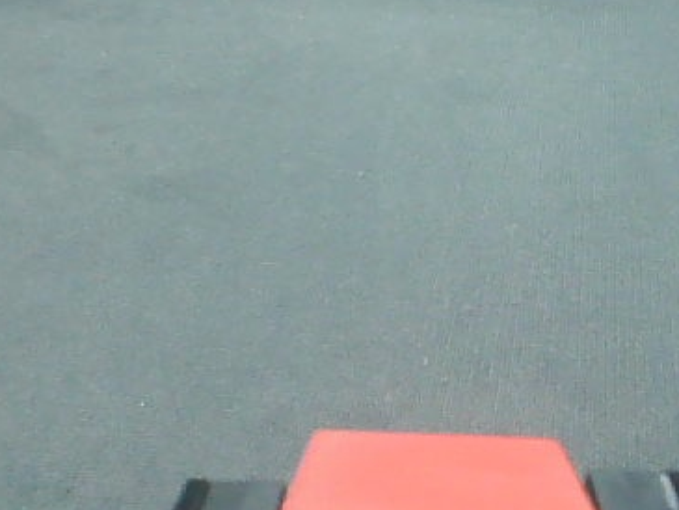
[request] Locate the mat and estimate the distance from the camera (mm).
[reply] (387, 151), 639 mm
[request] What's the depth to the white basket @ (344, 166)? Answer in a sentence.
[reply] I don't see the white basket anywhere in the frame.
[request] The surface at (404, 287): less than 400 mm from camera? Reply YES or NO.
[reply] NO.
